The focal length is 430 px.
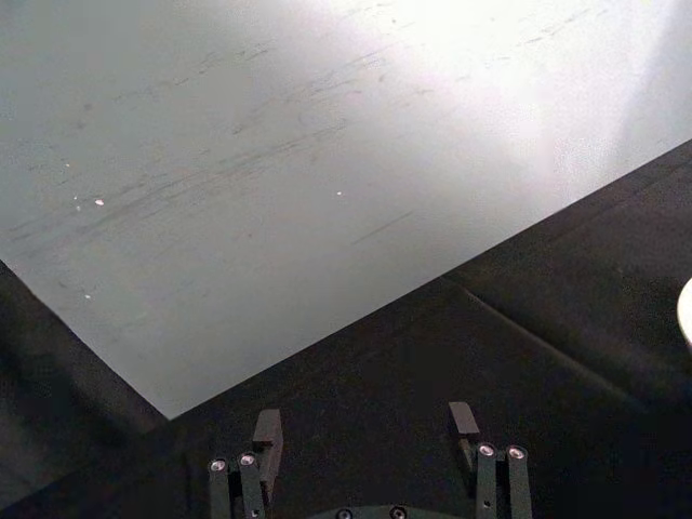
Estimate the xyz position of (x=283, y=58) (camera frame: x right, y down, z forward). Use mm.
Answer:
(-91, -276, 603)

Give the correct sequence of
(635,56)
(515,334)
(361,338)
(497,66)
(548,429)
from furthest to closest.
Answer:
(635,56) → (497,66) → (361,338) → (515,334) → (548,429)

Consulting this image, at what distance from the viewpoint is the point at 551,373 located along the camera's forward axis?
0.30 metres

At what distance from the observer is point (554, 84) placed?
0.76 m

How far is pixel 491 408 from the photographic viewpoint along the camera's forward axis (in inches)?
11.54

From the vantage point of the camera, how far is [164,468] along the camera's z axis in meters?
0.35

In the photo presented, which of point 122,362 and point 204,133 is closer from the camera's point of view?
point 204,133

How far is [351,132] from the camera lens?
0.67 meters

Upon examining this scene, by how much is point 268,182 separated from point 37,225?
1.036 ft

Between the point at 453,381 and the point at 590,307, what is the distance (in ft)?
0.41

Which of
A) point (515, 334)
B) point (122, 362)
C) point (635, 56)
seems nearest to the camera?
point (515, 334)

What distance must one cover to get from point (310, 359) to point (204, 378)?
1.298 ft

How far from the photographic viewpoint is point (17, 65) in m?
0.51

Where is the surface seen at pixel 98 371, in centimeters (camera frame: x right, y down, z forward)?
(-32.5, 15.5, 55.1)

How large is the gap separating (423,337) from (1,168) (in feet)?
1.84

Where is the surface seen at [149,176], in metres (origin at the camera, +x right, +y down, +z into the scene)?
(-0.277, -0.106, 0.593)

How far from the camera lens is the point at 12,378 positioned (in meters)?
0.51

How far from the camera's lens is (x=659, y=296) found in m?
0.32

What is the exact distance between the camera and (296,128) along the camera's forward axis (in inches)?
25.11

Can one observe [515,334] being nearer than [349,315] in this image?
Yes

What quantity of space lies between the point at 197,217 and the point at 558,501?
1.820ft

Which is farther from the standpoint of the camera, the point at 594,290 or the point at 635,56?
the point at 635,56

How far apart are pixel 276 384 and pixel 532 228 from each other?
0.31 meters
